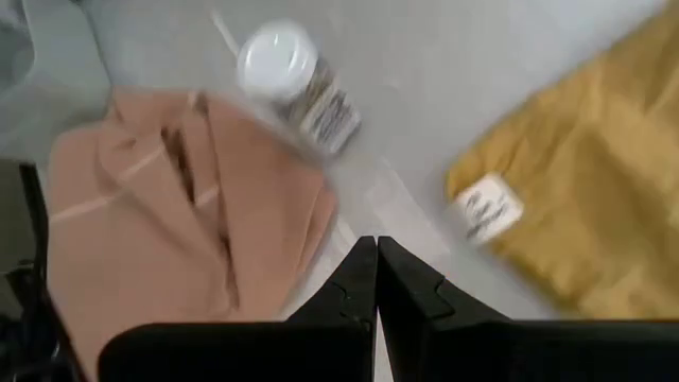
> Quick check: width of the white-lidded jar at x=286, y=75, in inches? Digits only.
1.6
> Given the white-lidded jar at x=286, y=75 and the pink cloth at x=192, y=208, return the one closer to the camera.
white-lidded jar
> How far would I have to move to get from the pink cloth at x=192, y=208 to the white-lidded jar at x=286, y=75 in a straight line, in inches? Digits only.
5.7
